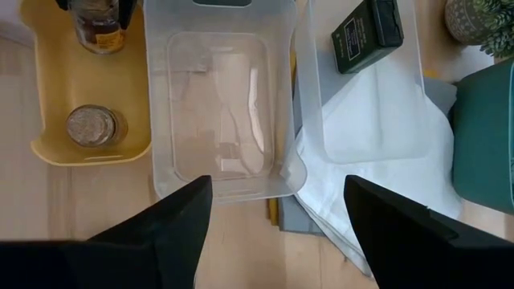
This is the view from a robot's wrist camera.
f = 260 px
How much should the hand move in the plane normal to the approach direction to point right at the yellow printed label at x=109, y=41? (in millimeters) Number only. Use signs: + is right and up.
(-146, 62)
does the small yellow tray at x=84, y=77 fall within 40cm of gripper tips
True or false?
True
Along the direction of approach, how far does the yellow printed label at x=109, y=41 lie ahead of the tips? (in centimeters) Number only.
16.1
